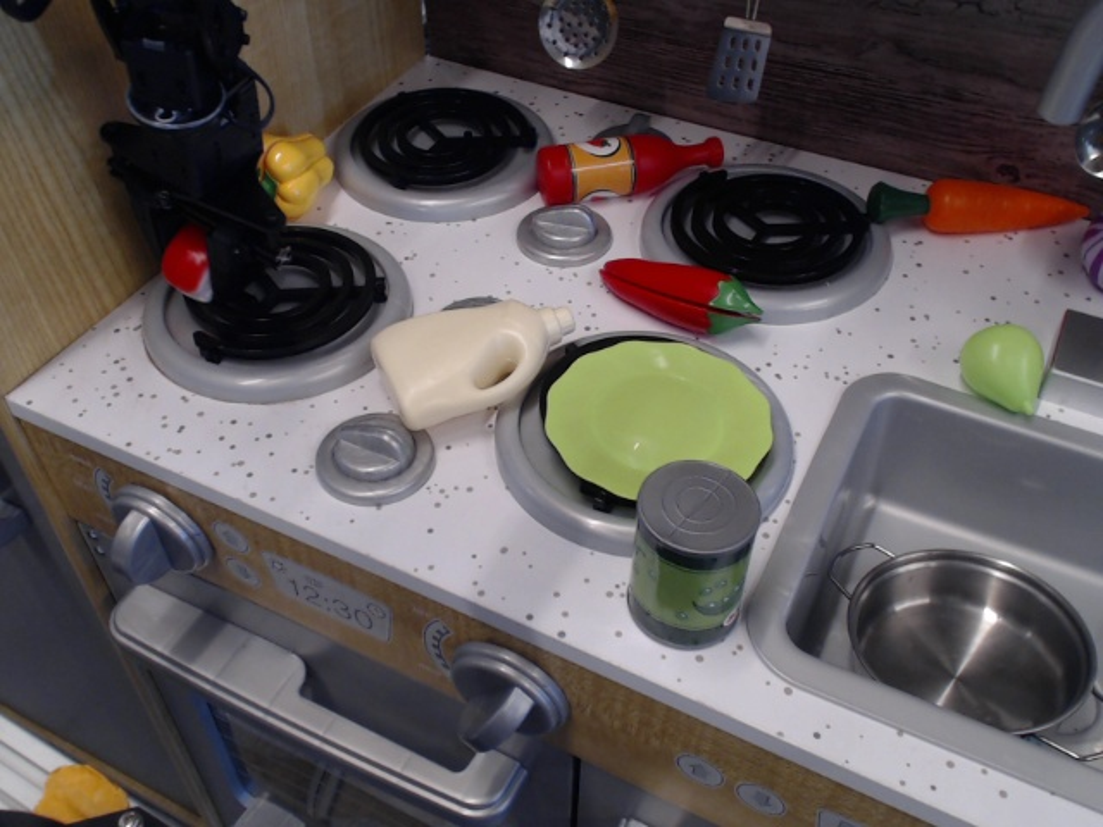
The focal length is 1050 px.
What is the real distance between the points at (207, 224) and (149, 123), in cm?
7.0
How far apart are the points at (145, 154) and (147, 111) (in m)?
0.051
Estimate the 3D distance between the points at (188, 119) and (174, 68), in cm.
2.5
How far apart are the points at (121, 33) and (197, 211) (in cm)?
9.8
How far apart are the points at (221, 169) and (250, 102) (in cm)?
3.3
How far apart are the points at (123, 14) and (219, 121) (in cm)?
5.3
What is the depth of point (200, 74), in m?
0.422
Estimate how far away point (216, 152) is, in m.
0.460
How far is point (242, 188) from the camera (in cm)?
47.6
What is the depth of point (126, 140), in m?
0.481
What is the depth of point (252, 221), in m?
0.467
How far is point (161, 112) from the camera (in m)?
0.432
